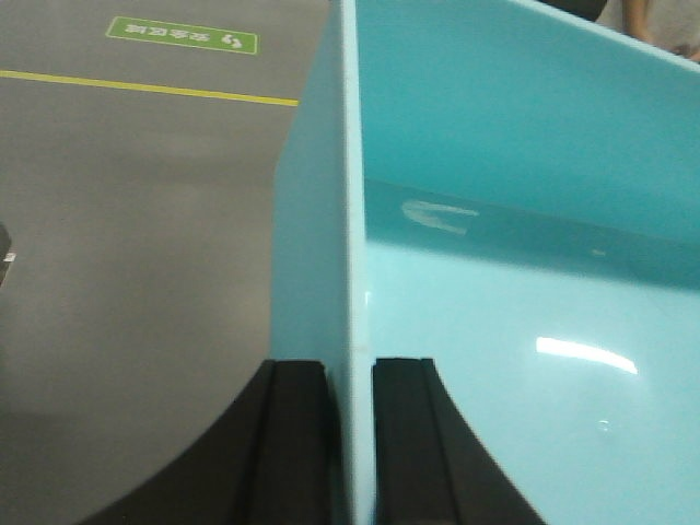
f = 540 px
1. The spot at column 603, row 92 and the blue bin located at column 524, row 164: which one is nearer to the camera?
the spot at column 603, row 92
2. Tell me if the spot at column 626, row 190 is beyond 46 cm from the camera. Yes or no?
no
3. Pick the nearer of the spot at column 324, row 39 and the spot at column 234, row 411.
the spot at column 234, row 411
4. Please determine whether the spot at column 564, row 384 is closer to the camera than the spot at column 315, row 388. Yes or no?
no
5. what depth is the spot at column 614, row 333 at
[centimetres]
29.9 cm
